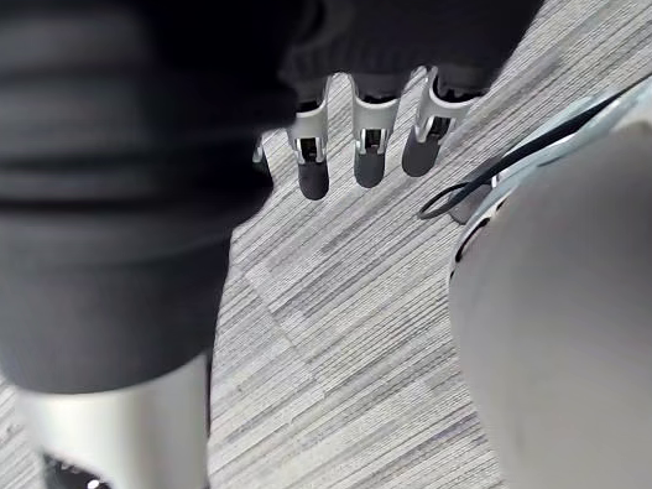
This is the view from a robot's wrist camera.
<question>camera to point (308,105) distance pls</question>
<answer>13.4 cm</answer>
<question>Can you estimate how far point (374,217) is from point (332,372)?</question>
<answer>27.4 cm</answer>
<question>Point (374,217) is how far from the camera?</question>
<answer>61.3 cm</answer>
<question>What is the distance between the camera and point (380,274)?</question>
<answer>61.3 cm</answer>
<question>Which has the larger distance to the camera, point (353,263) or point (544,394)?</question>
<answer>point (353,263)</answer>
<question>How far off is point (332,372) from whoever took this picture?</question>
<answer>63.7 cm</answer>
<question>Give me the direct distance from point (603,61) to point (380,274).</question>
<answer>43.4 cm</answer>
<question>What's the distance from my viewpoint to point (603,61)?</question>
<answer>53.6 cm</answer>
